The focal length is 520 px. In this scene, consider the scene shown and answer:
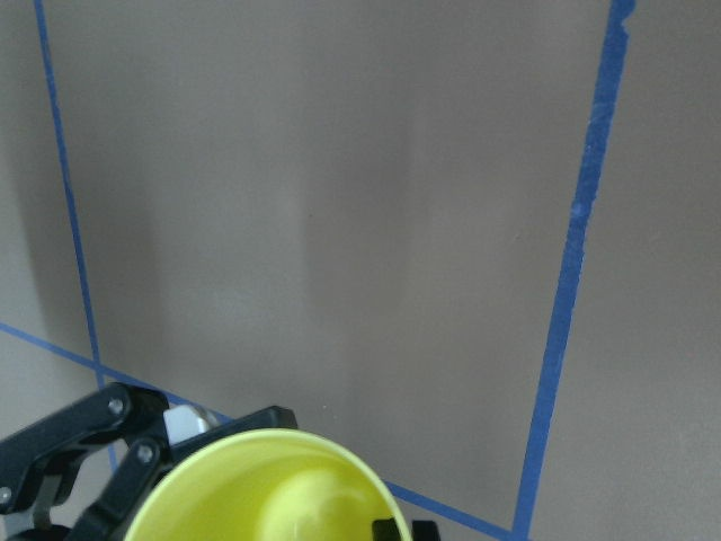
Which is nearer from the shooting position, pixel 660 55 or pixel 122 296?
pixel 660 55

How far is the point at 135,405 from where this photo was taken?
0.605ft

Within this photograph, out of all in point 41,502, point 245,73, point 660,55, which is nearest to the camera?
point 41,502

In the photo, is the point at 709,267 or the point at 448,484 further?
the point at 448,484

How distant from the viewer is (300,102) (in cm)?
30.2

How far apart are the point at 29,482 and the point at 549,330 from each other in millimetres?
239

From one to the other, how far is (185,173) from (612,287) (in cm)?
27.9

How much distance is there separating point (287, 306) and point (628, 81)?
237 mm

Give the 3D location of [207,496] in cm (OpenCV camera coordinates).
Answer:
(-5.0, 7.4, 16.8)

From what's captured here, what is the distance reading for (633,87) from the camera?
0.224 meters

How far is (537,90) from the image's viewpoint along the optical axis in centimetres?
24.2

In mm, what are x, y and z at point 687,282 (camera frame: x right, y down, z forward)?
(149, 6, 237)

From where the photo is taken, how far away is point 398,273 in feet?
1.006

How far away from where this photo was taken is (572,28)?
22.8 centimetres

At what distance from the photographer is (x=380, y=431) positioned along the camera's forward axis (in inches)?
13.80

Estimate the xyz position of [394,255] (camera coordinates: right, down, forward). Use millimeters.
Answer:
(20, -8, 304)

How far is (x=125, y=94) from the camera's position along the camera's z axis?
367mm

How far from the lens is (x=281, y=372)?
0.378 m

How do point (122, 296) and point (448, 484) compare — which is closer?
point (448, 484)

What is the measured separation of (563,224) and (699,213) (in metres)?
0.056

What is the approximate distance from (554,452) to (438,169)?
172 mm

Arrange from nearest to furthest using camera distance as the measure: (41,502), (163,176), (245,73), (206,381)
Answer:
(41,502), (245,73), (163,176), (206,381)

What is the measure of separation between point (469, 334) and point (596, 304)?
7.0 cm
